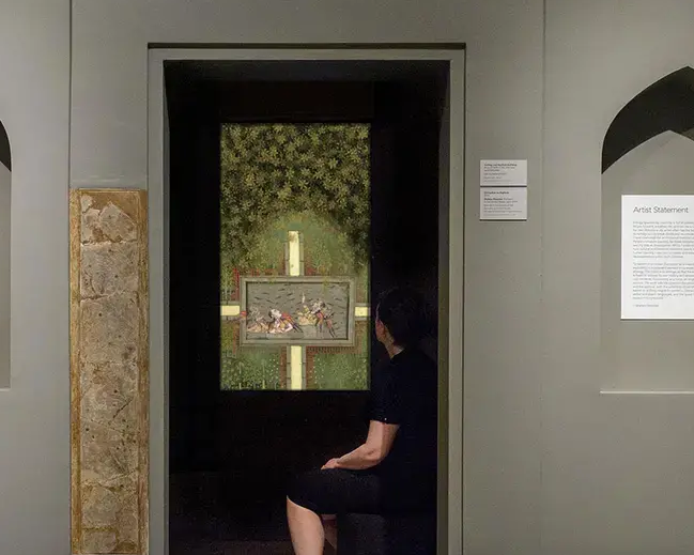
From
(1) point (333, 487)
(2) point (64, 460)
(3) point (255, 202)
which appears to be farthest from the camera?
(3) point (255, 202)

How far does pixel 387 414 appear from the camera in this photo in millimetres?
4893

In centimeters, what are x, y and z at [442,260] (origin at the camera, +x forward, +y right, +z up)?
(450, 43, 7)

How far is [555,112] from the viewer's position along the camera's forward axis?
174 inches

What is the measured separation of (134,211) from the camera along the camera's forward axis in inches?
167

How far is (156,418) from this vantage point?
420cm

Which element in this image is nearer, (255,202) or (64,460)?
(64,460)

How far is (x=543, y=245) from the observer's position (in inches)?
171

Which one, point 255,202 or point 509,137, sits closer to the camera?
point 509,137

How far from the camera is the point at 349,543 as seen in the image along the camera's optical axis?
4841 mm

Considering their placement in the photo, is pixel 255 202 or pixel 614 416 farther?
pixel 255 202

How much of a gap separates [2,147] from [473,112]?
2164 mm

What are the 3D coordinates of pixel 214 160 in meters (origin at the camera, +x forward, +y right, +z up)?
(7.70, -1.05, 0.91)

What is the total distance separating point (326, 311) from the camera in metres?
7.59

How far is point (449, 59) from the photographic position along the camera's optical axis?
4.39 meters

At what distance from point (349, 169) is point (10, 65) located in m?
3.70

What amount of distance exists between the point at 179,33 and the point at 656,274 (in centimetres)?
242

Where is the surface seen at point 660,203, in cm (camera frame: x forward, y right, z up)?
(464, 144, 33)

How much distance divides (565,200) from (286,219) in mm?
3597

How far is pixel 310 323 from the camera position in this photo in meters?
7.59

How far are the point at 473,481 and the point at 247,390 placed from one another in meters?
3.62

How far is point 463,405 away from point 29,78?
7.86ft

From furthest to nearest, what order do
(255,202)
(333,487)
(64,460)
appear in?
(255,202) > (333,487) > (64,460)
